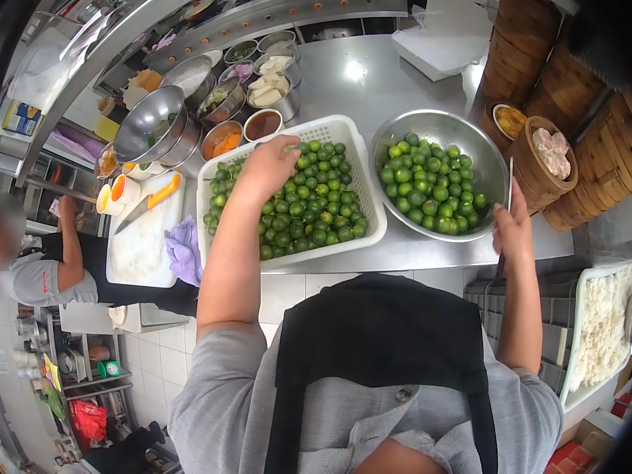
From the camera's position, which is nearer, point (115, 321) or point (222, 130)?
point (222, 130)

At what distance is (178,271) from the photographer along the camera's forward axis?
551 millimetres

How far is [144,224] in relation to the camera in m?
0.618

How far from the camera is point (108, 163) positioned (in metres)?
0.626

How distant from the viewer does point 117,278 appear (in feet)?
1.970

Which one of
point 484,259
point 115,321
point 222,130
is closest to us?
point 484,259

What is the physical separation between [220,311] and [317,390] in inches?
7.69

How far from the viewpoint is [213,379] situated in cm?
18.5

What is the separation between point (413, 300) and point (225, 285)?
23.8cm

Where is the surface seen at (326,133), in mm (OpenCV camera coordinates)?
(25, -214, 472)

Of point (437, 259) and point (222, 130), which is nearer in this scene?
point (437, 259)

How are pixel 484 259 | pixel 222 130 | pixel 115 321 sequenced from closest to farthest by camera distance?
pixel 484 259, pixel 222 130, pixel 115 321

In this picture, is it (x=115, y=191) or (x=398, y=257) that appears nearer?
(x=398, y=257)

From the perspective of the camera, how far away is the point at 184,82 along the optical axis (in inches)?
20.54

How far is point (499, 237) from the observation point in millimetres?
294

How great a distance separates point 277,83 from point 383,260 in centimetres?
48.5

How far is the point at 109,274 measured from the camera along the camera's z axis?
63.3 cm

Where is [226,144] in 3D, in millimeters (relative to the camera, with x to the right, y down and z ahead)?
(-223, -240, 562)

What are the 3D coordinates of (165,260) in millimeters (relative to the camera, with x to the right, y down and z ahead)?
(-405, 61, 567)

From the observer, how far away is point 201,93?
528mm

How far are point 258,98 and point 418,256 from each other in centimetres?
51.1

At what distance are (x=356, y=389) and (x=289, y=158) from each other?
1.002 feet

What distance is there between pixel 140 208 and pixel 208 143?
336 millimetres
